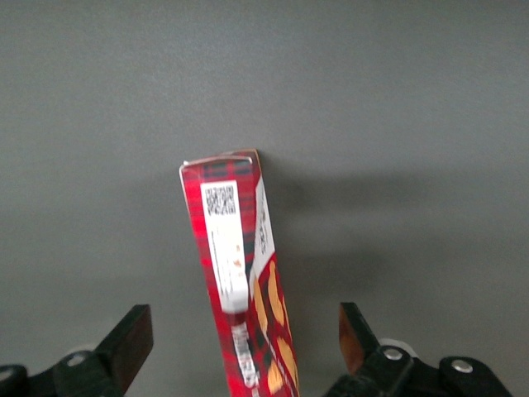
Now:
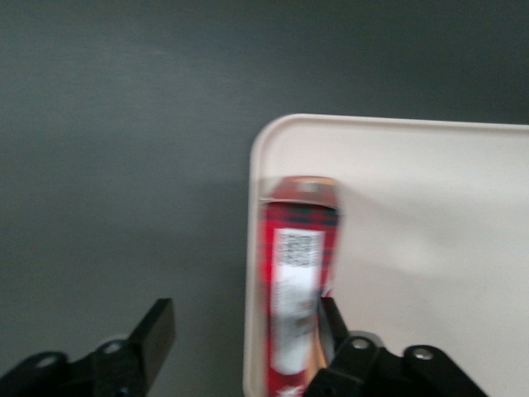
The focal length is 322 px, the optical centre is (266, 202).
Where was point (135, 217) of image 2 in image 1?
[459, 149]
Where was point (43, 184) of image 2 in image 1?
[361, 140]
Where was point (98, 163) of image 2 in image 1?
[417, 103]
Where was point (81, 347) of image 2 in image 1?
[411, 300]
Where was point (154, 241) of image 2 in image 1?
[481, 168]
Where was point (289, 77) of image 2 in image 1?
out of view
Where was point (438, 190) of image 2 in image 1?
out of view
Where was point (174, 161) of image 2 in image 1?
[496, 80]
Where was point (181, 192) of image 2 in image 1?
[505, 110]
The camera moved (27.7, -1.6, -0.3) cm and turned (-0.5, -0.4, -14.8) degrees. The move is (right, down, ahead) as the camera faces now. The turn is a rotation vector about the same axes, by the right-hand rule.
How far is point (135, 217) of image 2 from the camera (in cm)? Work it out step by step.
Same point in image 1: (459, 149)
Lens distortion: small
With the camera's turn undone = (459, 149) rotated by (0.5, 0.4, 14.8) degrees = (470, 198)
Shift in x = 470 − 135 = 335 px
Pixels from centre = 470 − 266 = 204 px
Depth = (focal length × move right − pixels from centre × move ahead) / shift = (322 × 27.7 − 204 × (-0.3)) / 335 = (8919.4 − (-61.2)) / 335 = 8980.6 / 335 = 26.8 cm
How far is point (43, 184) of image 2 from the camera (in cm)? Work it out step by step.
Same point in image 1: (361, 140)
Lens distortion: small
With the camera's turn undone = (361, 140) rotated by (0.5, 0.4, 14.8) degrees = (377, 164)
Shift in x = 377 − 43 = 334 px
Pixels from centre = 377 − 266 = 111 px
Depth = (focal length × move right − pixels from centre × move ahead) / shift = (322 × 27.7 − 111 × (-0.3)) / 334 = (8919.4 − (-33.3)) / 334 = 8952.7 / 334 = 26.8 cm
